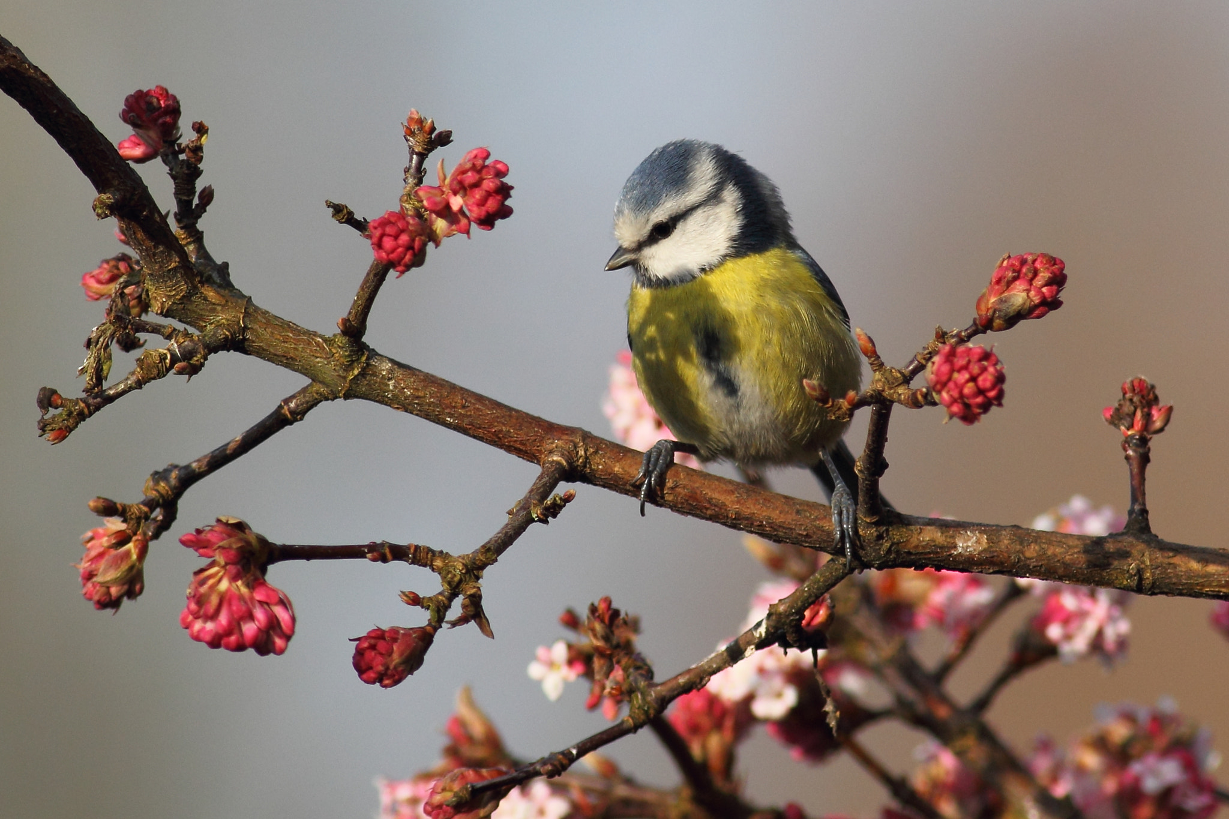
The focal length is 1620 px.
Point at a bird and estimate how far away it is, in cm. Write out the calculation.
Pixel: (731, 323)
Endpoints: (665, 146), (850, 563)
Span in pixels = √((850 − 665)² + (563 − 146)²) = 456 px
Actual span ≈ 9.0 cm
Distance from the camera = focal length × actual span / span in pixels = 1620 × 9.0 / 456 = 32.0 cm
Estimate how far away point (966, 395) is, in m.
0.184
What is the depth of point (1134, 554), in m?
0.219
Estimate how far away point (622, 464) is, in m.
0.225
